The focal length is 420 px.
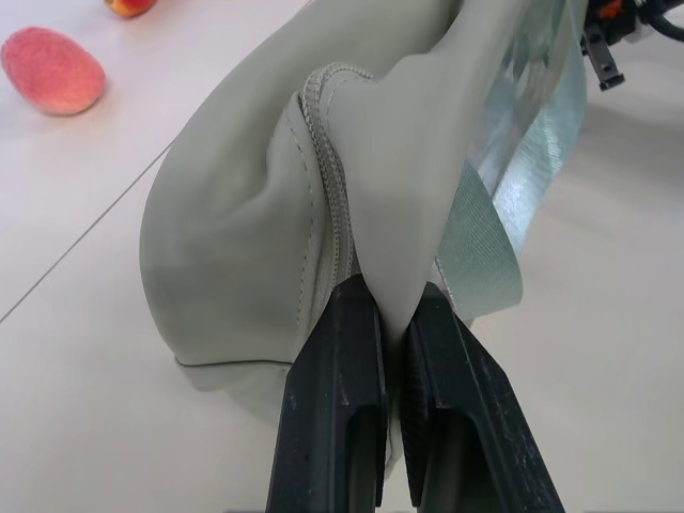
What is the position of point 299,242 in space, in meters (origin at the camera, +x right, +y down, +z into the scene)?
(-0.010, -0.004, 0.104)

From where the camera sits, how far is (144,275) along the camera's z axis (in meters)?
0.120

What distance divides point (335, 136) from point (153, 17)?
420 mm

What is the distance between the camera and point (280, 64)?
0.351 ft

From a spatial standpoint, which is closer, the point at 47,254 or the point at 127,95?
the point at 47,254

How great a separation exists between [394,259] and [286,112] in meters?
0.052

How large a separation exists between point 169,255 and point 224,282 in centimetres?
1.6

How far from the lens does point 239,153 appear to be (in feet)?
0.342

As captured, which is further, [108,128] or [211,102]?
[108,128]

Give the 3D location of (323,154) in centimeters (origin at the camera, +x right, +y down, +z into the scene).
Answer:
(-0.4, -2.4, 9.5)

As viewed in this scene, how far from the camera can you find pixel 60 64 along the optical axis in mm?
307

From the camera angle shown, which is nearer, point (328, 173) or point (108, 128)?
point (328, 173)

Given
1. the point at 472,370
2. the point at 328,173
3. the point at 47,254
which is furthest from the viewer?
the point at 47,254

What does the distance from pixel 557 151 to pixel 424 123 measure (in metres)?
0.144

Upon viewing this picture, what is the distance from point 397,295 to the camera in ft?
0.237

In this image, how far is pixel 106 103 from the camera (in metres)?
0.339

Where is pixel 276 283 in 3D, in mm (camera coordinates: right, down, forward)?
(-17, 7, 112)

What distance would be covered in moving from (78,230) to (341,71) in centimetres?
23.7

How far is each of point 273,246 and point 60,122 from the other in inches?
12.71

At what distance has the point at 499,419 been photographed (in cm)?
6.0

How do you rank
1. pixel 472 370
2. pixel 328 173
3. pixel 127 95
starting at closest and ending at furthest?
pixel 472 370
pixel 328 173
pixel 127 95

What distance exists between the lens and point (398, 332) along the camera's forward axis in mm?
72

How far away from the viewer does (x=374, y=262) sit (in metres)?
0.076
